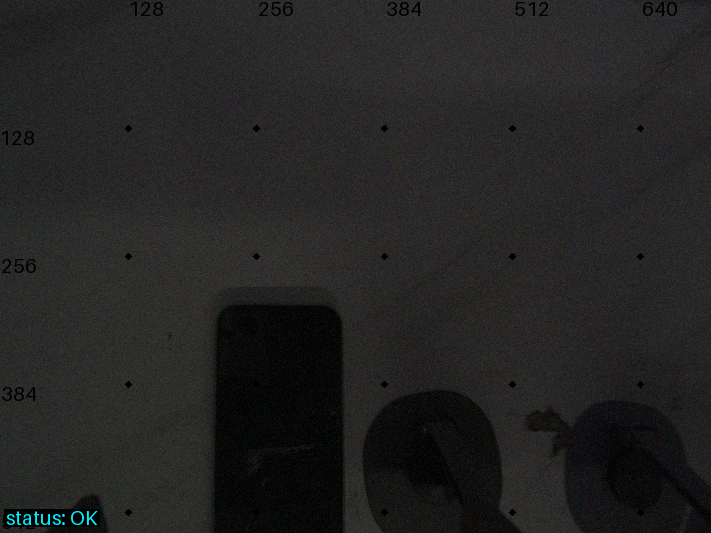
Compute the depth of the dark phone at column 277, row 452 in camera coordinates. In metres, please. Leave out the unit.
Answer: 0.217
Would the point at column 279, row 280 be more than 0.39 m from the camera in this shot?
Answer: No
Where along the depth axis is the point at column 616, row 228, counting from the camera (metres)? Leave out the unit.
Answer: 0.304
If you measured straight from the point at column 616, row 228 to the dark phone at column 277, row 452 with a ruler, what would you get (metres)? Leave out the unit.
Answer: 0.256
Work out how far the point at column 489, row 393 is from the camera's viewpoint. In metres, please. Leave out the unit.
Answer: 0.263
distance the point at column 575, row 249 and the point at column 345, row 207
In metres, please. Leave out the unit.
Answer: 0.153
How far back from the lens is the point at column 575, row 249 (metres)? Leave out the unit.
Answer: 0.294
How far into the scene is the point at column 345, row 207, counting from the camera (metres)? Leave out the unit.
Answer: 0.256
